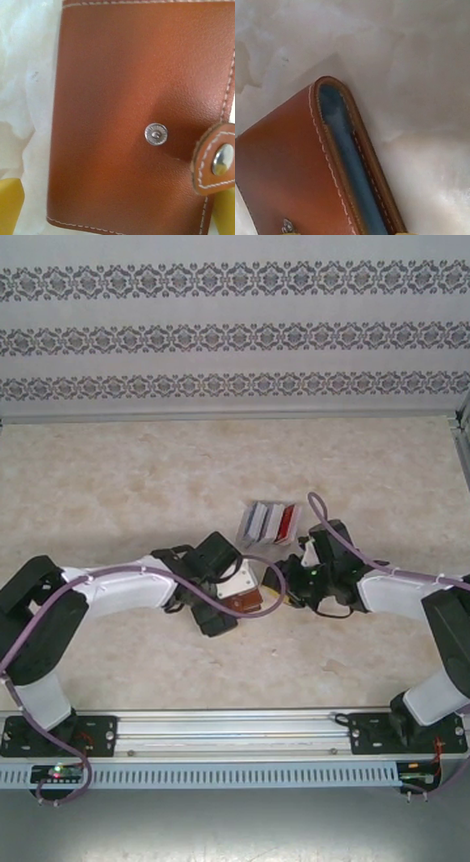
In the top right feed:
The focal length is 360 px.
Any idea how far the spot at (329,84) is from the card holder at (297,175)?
About 3.8 cm, straight-line.

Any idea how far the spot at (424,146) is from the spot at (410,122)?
About 0.8 cm, straight-line.

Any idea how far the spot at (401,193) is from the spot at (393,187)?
About 0.4 cm, straight-line.

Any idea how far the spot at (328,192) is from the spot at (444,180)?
About 3.8 cm, straight-line.

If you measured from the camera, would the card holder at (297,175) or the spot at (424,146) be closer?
That's the spot at (424,146).

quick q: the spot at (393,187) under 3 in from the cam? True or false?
false

